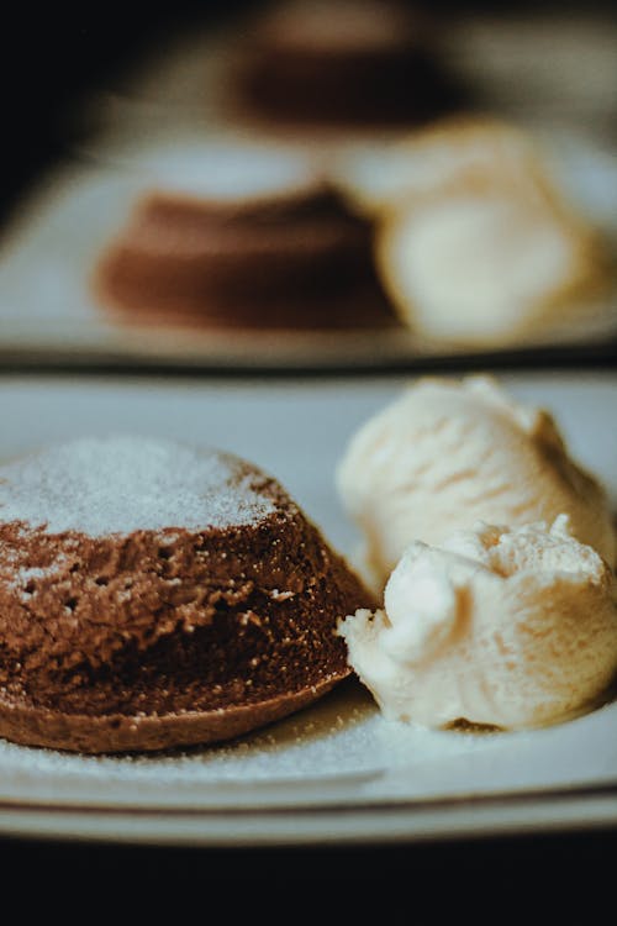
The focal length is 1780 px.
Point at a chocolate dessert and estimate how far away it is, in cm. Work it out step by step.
Location: (244, 262)
Endpoints: (101, 259), (373, 267)
Span in pixels = √((373 - 101)² + (267 - 259)²) = 272 px
True span ≈ 7.4 cm
Distance from the camera = focal length × true span / span in pixels = 1780 × 7.4 / 272 = 48.4 cm
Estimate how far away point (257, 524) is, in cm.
31.3
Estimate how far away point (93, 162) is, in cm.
62.1
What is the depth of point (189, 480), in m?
0.316
